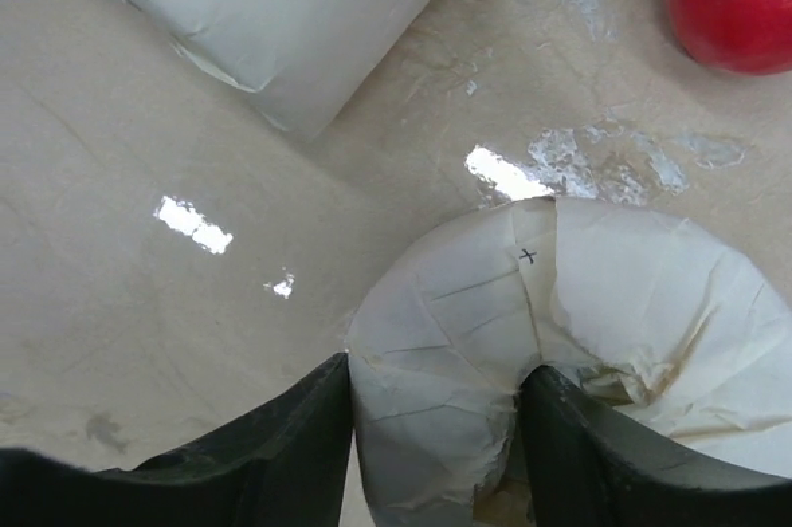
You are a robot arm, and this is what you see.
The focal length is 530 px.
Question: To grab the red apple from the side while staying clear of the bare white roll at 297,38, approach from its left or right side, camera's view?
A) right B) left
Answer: A

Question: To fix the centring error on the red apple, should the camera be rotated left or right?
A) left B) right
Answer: B

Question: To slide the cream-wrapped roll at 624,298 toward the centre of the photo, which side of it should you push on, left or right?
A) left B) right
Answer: B

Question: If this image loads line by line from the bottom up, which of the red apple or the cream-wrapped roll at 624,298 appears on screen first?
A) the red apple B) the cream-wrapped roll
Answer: B

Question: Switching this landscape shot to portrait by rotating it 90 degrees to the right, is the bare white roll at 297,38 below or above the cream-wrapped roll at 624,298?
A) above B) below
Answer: A

